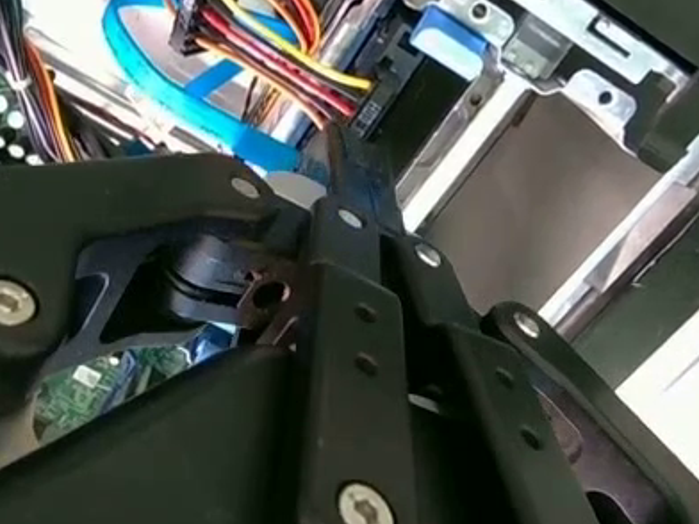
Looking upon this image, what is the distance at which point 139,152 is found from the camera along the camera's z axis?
0.274m

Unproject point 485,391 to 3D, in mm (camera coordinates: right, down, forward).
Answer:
(18, 17, 95)

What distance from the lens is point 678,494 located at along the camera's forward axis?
10.2 centimetres

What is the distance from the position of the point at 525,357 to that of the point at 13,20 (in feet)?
0.685

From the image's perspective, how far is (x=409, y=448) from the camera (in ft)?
0.259

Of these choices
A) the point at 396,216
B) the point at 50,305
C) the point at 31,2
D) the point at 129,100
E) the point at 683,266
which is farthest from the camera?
the point at 31,2

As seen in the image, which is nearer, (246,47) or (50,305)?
(50,305)

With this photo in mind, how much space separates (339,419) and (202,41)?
11.5 centimetres

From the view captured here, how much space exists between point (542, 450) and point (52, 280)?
0.203 ft

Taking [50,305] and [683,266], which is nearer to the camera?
[50,305]

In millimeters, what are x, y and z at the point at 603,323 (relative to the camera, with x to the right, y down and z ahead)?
(60, 14, 174)

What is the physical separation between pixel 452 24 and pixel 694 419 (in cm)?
34.7

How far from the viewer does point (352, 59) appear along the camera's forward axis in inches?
6.71

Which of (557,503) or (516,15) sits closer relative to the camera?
(557,503)

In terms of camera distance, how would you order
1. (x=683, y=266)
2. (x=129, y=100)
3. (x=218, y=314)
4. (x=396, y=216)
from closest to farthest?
(x=218, y=314) → (x=396, y=216) → (x=683, y=266) → (x=129, y=100)

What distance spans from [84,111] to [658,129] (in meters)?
0.203

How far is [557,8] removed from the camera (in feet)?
0.469

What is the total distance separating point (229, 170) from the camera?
0.393ft

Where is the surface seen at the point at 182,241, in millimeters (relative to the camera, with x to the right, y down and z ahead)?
(-26, -3, 109)

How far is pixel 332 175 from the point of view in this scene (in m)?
0.149

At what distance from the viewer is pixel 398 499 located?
7.1 cm

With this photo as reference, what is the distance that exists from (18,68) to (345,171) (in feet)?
0.505

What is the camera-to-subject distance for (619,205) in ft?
0.670
